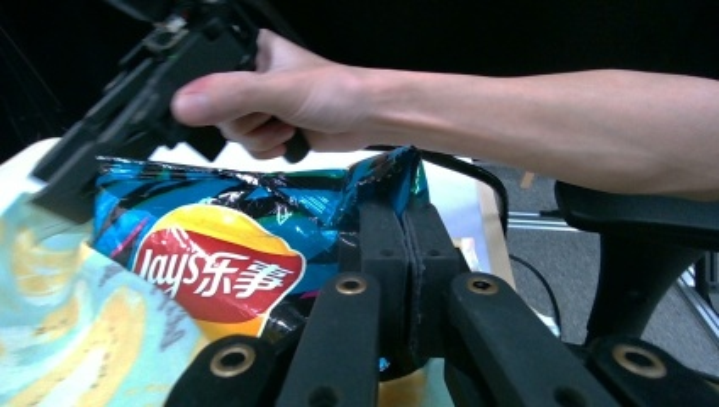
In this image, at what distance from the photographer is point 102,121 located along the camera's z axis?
0.207 metres

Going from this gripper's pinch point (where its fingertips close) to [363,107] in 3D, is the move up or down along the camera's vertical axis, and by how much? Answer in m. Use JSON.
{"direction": "up", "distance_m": 0.063}

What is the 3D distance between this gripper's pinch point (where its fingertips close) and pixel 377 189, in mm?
13

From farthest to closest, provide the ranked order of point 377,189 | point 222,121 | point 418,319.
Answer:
point 222,121, point 377,189, point 418,319

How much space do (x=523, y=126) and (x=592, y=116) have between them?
43 mm

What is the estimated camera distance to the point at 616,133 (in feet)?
0.748

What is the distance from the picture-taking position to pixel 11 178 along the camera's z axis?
1.422 ft

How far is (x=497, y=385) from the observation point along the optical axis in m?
0.054

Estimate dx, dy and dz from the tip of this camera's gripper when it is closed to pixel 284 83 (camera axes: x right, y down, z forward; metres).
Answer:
(-0.048, -0.068, 0.072)

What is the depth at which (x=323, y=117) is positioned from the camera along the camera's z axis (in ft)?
0.677

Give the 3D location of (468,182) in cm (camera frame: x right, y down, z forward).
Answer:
(12.4, -2.5, 42.0)

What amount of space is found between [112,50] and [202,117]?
118.2 centimetres

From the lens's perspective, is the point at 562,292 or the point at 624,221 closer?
the point at 624,221

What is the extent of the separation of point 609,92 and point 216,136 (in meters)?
0.244

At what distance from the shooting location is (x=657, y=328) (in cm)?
110.0

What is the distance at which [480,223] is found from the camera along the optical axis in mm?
375

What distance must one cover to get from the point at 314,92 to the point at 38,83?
4.500 feet

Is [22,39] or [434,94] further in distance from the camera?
[22,39]

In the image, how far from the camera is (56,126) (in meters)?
1.215

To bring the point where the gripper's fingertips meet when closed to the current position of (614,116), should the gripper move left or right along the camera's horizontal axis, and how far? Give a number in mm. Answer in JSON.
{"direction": "right", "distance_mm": 147}

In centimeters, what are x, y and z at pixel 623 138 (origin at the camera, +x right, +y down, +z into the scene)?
(16.5, -4.1, 22.9)

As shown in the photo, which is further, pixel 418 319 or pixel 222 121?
pixel 222 121

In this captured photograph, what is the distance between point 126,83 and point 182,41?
0.048 metres

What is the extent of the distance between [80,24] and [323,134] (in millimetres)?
1187

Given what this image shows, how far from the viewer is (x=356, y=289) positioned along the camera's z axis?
72mm

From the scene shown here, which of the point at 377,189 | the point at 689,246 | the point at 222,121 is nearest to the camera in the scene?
the point at 377,189

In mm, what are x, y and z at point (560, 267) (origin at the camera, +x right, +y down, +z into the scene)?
(686, 216, 1253)
